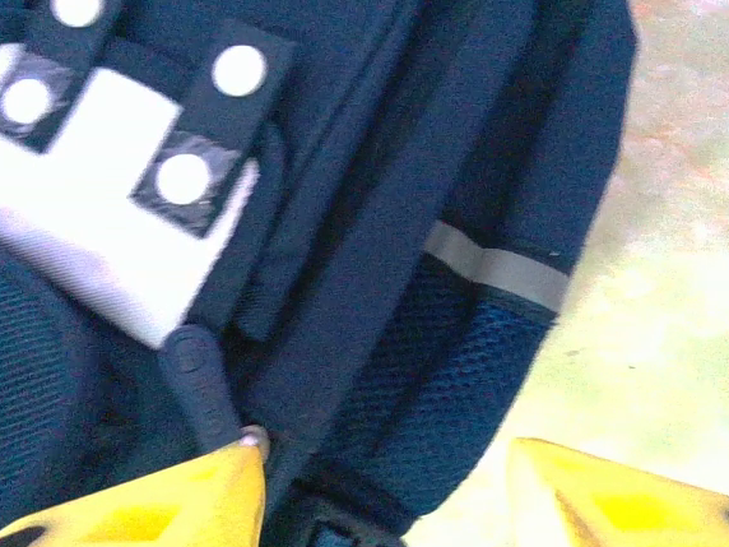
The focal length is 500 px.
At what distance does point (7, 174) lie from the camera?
144 millimetres

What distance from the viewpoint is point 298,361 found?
126 mm

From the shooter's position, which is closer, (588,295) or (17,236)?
(17,236)

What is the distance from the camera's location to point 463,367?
0.136m

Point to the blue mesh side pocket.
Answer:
(473, 372)

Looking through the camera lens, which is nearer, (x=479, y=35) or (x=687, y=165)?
(x=479, y=35)

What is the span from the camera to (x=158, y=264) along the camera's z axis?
0.435 ft

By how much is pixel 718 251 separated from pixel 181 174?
0.677 feet

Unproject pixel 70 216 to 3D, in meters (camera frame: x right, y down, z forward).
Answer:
(-0.082, -0.016, 0.139)

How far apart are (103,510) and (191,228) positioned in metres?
0.078

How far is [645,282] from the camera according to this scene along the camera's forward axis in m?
0.201

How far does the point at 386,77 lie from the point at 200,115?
5.2 cm

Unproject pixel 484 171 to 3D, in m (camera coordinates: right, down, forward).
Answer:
(0.036, -0.031, 0.149)

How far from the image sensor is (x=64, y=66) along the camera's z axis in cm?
14.6

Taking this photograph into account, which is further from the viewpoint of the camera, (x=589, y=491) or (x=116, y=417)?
(x=116, y=417)

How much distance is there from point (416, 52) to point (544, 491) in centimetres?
11.7

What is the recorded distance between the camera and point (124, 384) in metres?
0.129

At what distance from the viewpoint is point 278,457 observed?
0.400 feet
